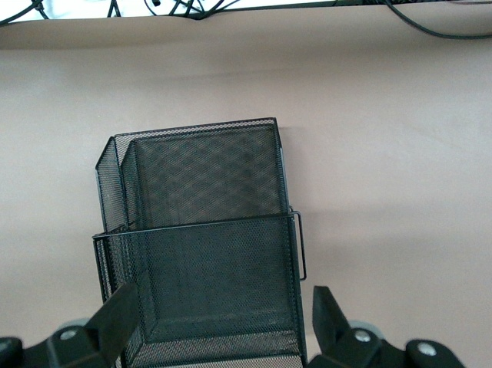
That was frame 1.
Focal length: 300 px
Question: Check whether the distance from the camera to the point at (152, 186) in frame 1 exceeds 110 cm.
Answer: no

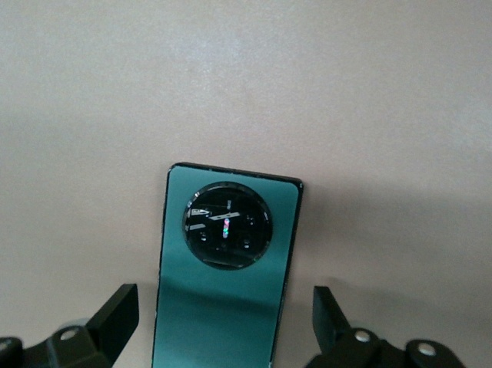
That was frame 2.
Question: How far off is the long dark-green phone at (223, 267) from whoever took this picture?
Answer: about 16.1 cm

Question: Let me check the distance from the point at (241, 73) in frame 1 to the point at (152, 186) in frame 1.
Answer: about 24.5 cm

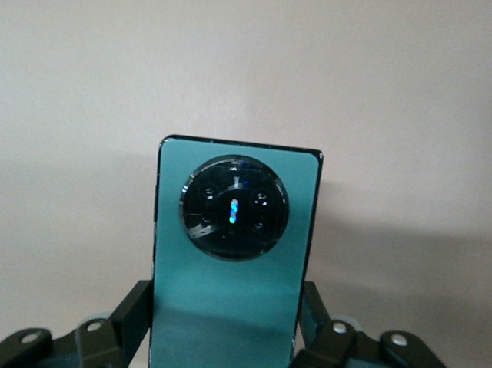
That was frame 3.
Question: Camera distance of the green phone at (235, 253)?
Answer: about 13.3 cm

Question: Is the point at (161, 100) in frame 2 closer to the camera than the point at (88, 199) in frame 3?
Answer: yes

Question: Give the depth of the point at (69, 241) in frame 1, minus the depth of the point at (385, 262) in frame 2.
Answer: 35.8 cm

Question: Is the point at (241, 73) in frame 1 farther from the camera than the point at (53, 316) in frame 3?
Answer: yes

